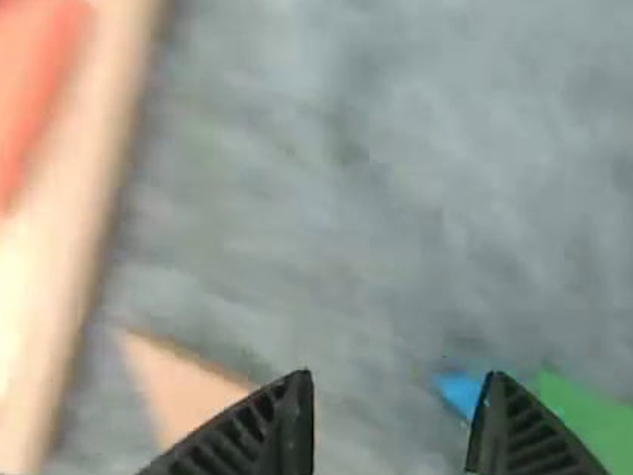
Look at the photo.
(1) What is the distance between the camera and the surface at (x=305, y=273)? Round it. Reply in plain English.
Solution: It's roughly 16 centimeters from the lens.
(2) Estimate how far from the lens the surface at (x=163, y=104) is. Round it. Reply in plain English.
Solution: I'd estimate 15 centimeters.
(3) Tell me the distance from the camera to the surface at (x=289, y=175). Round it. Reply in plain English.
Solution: Roughly 16 centimeters from the viewpoint.
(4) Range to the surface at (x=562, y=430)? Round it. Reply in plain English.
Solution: Around 10 centimeters.
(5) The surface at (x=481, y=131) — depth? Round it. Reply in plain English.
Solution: It's roughly 16 centimeters from the lens.
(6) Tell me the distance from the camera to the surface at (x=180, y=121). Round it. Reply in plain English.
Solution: The camera is 15 centimeters from the surface at (x=180, y=121).
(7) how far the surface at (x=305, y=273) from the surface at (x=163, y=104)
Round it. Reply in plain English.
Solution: ~5 centimeters
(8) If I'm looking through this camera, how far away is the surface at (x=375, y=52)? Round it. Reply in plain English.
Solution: Roughly 15 centimeters from the viewpoint.
